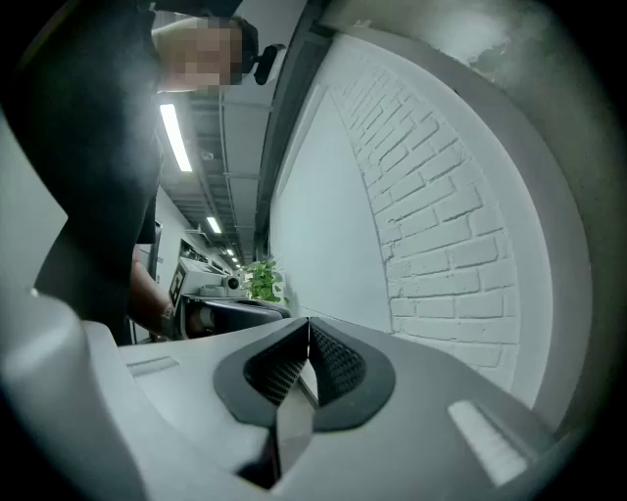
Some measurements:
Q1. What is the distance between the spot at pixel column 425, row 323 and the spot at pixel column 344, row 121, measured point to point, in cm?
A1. 103.6 centimeters

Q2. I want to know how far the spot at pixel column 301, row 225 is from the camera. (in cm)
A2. 130.5 centimeters

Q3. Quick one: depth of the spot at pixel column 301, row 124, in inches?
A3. 45.7 inches

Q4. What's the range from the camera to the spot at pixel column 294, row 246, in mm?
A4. 1470 millimeters

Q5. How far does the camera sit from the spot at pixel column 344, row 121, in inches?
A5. 27.4 inches

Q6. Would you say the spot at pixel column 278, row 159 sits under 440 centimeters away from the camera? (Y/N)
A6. Y

